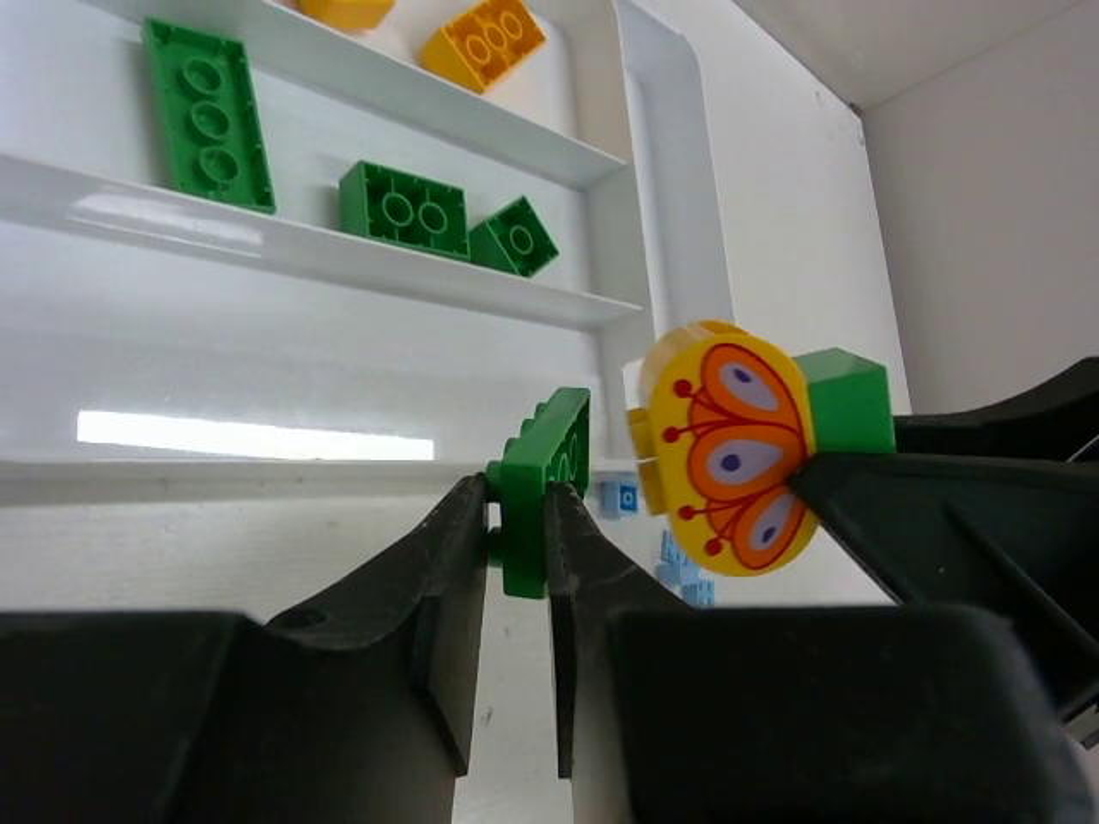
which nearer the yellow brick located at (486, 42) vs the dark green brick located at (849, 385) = dark green brick
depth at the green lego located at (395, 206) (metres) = 0.262
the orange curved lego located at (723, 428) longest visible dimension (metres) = 0.067
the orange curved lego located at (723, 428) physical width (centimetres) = 4.3
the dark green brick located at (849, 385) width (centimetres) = 1.9
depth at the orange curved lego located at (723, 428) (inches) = 6.6
